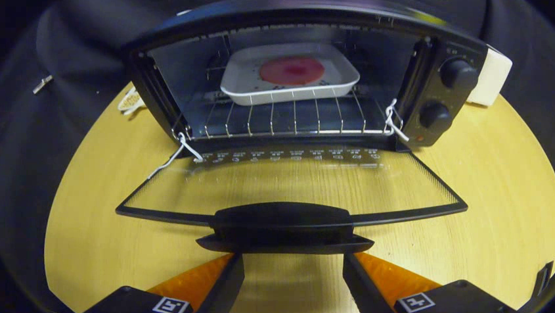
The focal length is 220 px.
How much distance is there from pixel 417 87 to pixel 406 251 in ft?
0.585

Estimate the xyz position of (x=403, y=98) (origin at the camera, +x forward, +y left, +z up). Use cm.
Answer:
(17.2, -11.7, 6.5)

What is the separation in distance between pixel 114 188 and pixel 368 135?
0.367 m

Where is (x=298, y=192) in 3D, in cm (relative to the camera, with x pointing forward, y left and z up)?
(22.2, -2.2, -4.3)

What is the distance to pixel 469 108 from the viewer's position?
0.908 feet

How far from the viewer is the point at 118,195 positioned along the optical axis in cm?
25.5

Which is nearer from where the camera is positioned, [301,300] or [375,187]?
[301,300]

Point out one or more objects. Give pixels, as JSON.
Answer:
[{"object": "yellow wooden table", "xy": [499, 185]}]

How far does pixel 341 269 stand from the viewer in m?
0.165

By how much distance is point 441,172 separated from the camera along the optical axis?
20.9 cm

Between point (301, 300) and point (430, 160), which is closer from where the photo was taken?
point (301, 300)

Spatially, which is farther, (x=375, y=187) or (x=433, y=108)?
(x=375, y=187)

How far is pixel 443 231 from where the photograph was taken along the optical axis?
0.538ft

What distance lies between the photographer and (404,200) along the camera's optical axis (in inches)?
7.66

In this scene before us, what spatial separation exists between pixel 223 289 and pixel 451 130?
357 mm

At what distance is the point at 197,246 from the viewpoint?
0.657 feet

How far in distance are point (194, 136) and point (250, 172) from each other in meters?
0.083

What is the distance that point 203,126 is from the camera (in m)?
0.242
